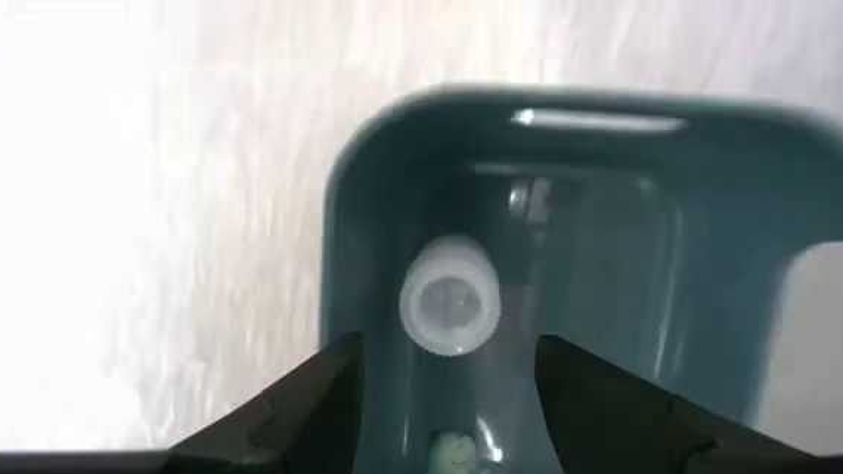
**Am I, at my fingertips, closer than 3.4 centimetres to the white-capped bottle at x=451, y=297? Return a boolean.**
false

